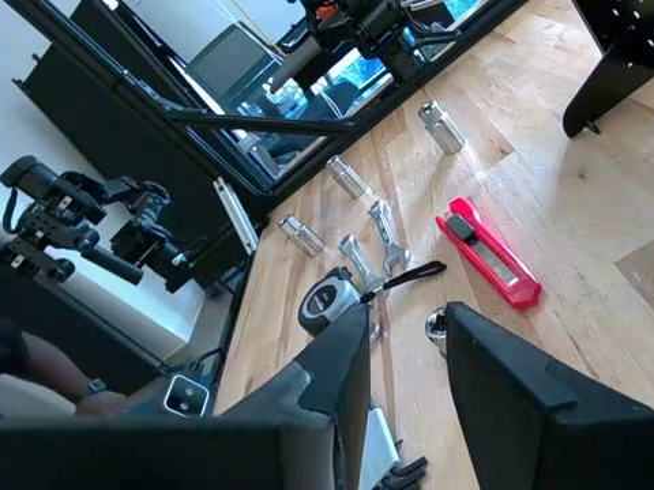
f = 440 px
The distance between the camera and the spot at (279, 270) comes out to 24 in.
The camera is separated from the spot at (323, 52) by 21 in.
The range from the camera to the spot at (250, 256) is 30 in.
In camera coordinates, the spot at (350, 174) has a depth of 23 in.
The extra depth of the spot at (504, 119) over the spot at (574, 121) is 4 in.
